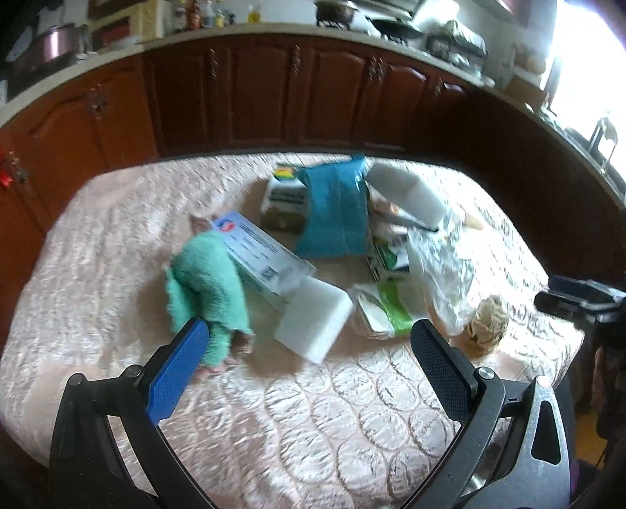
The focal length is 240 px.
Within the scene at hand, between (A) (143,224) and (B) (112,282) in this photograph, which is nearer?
(B) (112,282)

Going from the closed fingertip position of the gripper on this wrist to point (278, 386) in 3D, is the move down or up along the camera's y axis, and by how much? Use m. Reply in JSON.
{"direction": "down", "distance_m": 0.066}

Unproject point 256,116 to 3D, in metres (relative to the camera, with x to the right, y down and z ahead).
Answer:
(-0.282, -0.741, 1.096)

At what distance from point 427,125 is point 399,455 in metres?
1.675

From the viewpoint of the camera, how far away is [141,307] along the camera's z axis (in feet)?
0.622

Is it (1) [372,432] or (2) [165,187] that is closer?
(1) [372,432]

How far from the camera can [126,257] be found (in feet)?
0.726

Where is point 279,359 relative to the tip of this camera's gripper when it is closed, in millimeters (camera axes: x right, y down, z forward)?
(-25, 49, 55)

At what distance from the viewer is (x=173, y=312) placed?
0.168m

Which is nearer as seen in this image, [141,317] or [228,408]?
[228,408]

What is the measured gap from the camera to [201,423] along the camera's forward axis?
138mm

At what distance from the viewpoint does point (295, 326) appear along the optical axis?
0.177 m

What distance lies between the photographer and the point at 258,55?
0.825 meters

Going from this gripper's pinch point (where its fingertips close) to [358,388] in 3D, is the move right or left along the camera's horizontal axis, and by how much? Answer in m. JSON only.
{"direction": "right", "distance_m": 0.040}

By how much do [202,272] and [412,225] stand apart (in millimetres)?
208

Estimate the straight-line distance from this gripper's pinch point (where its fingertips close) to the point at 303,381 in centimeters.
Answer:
7.8

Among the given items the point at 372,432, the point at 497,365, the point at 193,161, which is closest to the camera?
the point at 372,432

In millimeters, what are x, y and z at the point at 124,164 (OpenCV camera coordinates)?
(-802, -402, 762)

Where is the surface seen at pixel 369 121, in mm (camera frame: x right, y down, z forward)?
(350, -798, 1226)

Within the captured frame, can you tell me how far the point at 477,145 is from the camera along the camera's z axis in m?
1.230

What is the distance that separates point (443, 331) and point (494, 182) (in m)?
1.544

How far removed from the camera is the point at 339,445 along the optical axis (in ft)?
0.462

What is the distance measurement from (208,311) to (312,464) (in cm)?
14.3

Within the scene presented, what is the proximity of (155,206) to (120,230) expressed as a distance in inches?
2.34

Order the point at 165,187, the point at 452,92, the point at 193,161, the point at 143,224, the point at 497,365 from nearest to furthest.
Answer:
1. the point at 497,365
2. the point at 143,224
3. the point at 165,187
4. the point at 193,161
5. the point at 452,92

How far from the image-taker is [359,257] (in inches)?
10.36

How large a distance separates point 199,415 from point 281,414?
0.212 ft
